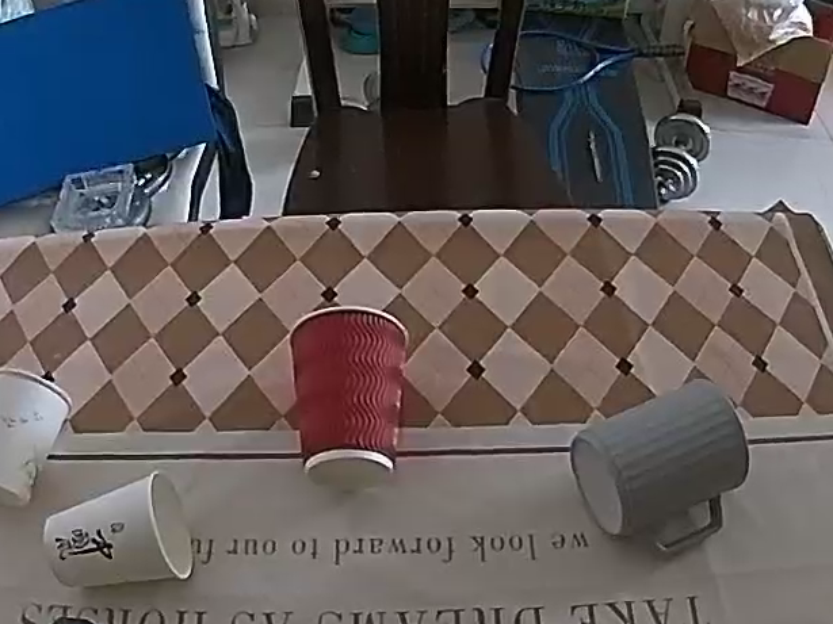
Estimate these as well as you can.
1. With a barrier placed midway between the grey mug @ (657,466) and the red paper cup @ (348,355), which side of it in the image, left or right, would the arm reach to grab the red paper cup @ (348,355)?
left
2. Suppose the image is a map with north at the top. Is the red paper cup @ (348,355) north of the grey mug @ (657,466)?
yes
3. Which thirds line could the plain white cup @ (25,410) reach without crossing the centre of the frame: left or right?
left
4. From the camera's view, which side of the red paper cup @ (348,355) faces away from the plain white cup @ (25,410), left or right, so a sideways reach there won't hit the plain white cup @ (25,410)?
right
